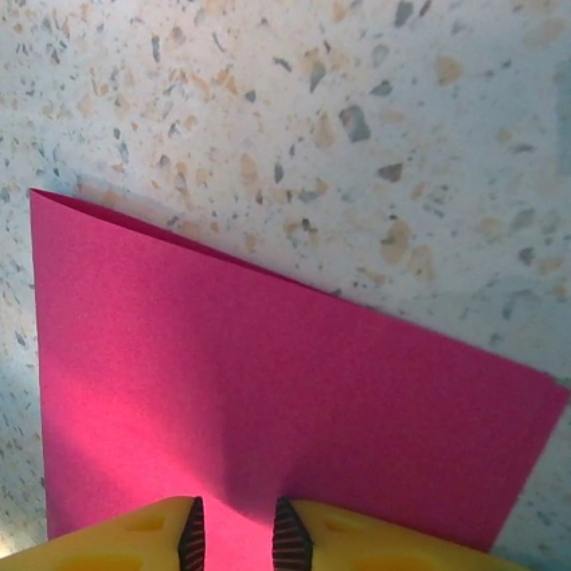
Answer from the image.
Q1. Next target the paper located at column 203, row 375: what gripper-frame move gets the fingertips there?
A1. The fingertips need to go 0.7 cm left, 2.4 cm up and 1.0 cm forward.

